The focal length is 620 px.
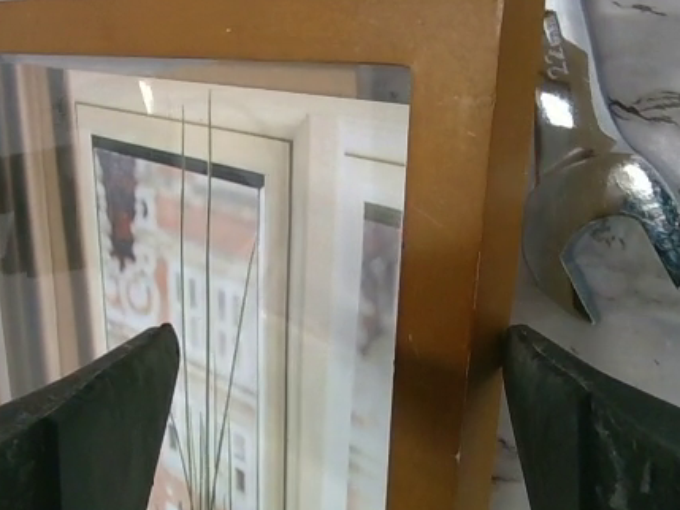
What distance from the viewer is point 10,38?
23.8 centimetres

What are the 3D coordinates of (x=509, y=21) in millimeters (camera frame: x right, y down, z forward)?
(31, -43, 114)

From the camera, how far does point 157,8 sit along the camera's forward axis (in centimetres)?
17.6

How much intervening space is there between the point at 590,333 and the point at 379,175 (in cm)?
7.5

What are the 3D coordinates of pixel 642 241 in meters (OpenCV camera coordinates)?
(0.080, -0.004, 0.160)

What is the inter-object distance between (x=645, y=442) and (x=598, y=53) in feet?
0.395

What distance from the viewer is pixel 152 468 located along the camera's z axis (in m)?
0.131

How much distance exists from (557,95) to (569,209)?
0.101 ft

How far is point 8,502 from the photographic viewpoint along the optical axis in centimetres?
8.0

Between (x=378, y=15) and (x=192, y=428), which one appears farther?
(x=192, y=428)

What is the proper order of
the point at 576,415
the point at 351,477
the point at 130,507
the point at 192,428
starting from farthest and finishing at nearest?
the point at 192,428 → the point at 351,477 → the point at 130,507 → the point at 576,415

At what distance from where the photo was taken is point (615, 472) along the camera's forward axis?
7.9 cm

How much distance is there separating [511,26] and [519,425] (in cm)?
8.0

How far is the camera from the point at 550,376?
0.107 meters

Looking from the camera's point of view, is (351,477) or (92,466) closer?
(92,466)

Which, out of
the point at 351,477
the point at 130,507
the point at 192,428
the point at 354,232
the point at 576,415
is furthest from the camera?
the point at 192,428

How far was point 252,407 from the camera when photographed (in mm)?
216

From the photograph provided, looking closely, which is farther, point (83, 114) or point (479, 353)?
point (83, 114)

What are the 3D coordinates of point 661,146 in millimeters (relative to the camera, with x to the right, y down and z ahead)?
(82, -28, 155)

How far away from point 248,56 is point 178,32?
29 millimetres

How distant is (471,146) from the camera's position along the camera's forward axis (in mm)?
121

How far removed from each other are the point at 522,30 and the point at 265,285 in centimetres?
11.3

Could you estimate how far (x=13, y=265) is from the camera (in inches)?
12.75
